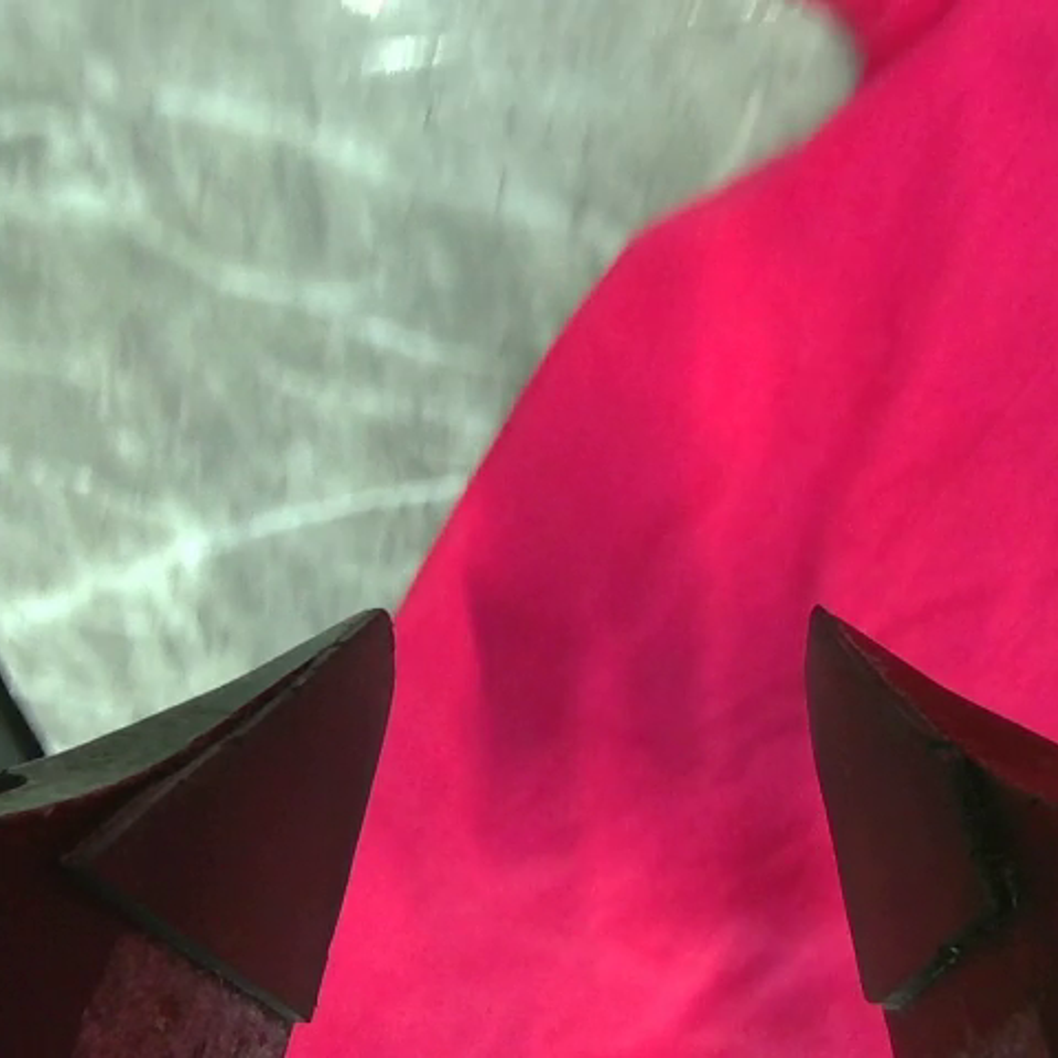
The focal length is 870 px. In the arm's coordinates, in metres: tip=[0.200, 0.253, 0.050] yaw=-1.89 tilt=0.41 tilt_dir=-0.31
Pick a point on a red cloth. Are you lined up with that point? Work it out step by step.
Red cloth: at (957, 384)
Going straight down, the gripper lands at: (602, 534)
Offset right in the image ≈ 0.068 m
Offset up in the image ≈ 0.033 m
Image right, in the arm's axes = (cos(yaw), sin(yaw)) = (cos(-1.89), sin(-1.89)) = (-0.314, -0.949)
Image up, in the arm's axes = (-sin(yaw), cos(yaw)) = (0.949, -0.314)
Move = offset right × image right + offset up × image up = 0.068 × (-0.314, -0.949) + 0.033 × (0.949, -0.314) = (0.010, -0.075) m
Target = tip + move = (0.200, 0.253) + (0.010, -0.075) = (0.210, 0.178) m
Distance to move = √(0.010² + (-0.075)²) = 0.076 m
Lined up (within 0.02 m)? 0.076 ≥ 0.02, so no
